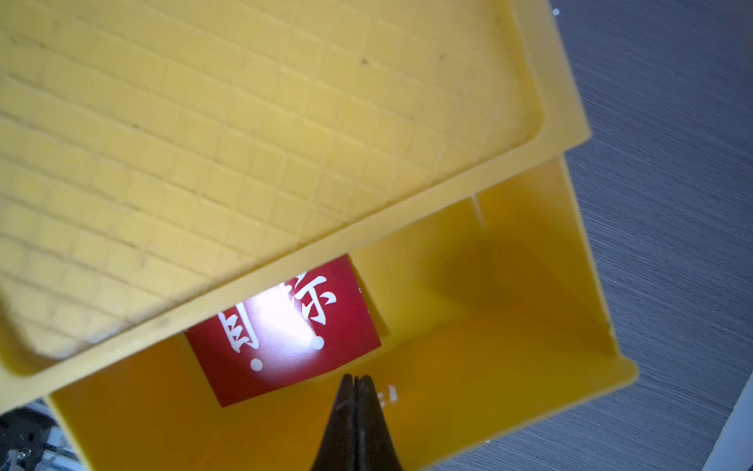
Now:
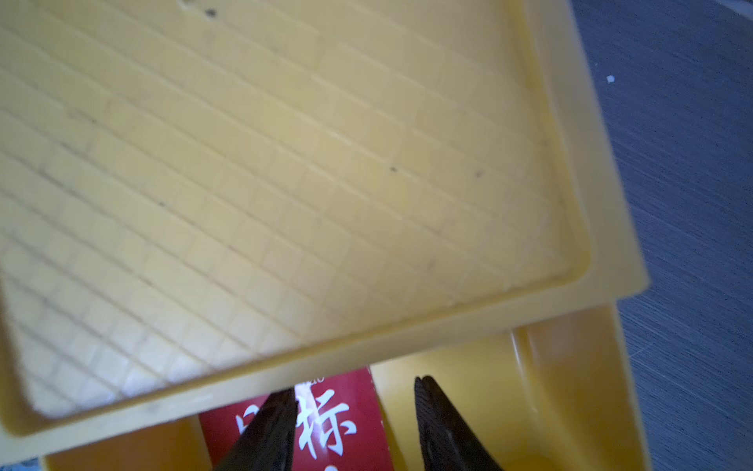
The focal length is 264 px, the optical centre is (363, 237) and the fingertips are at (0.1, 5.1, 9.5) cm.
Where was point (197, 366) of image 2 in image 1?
[200, 280]
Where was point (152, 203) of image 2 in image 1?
[124, 126]
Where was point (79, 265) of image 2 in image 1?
[55, 202]
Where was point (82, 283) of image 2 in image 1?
[63, 219]
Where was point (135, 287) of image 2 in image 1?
[121, 214]
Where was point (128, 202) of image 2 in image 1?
[98, 129]
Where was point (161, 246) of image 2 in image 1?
[142, 169]
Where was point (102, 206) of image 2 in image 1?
[69, 136]
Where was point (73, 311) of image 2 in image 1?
[59, 248]
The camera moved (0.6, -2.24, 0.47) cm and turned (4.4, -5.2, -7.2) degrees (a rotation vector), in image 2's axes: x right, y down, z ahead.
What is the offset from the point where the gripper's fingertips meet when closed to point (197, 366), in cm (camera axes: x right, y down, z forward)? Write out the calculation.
In image 1: (200, 280)
Lens distortion: small
Corrected for the turn = (200, 280) rotated by (-4.4, 5.2, 7.2) degrees = (225, 280)
Disparity in y = 280 − 366 = -86 px
Pixels from centre = 280 − 237 = 43 px
Depth = (focal length × move down − pixels from centre × move ahead) ÷ disparity = (264 × (-2.24) − 43 × 0.47) ÷ (-86) = (-591.36 − 20.21) ÷ (-86) = -611.57 ÷ (-86) = 7.1 cm
Right of the camera ≈ -4.4 cm
Down from the camera ≈ 3.2 cm
Offset = (right, down, depth) − fingertips = (-4.4, 3.2, 7.1) − (0.1, 5.1, 9.5) = (-4.5, -1.9, -2.4) cm
Between the fingers? no
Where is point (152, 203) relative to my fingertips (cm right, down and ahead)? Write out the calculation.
In image 1: (124, 126)
Lens distortion: small
Corrected for the turn = (124, 126) rotated by (-4.4, 5.2, 7.2) degrees = (183, 131)
Disparity in y = 131 − 203 = -72 px
Pixels from centre = 131 − 237 = -106 px
Depth = (focal length × move down − pixels from centre × move ahead) ÷ disparity = (264 × (-2.24) − (-106) × 0.47) ÷ (-72) = (-591.36 − (-49.82)) ÷ (-72) = -541.54 ÷ (-72) = 7.5 cm
Right of the camera = (x − centre x) × depth ÷ focal length = (152 − 363) × 7.5 ÷ 264 = -6.0 cm
Down from the camera = (y − centre y) × depth ÷ focal length = (203 − 237) × 7.5 ÷ 264 = -1.0 cm
Offset = (right, down, depth) − fingertips = (-6.0, -1.0, 7.5) − (0.1, 5.1, 9.5) = (-6.1, -6.1, -2.0) cm
Between the fingers? no
